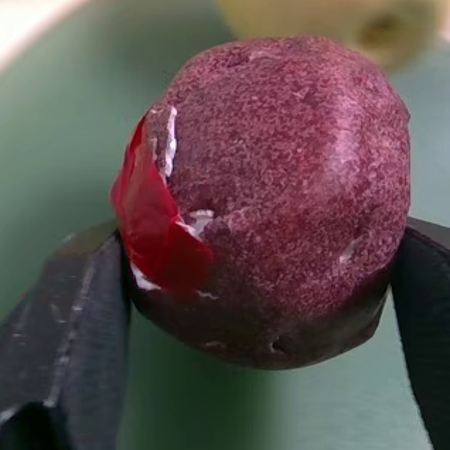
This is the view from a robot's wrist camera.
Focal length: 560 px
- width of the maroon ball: 0.04 meters
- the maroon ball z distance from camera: 0.09 meters
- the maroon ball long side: 0.06 meters
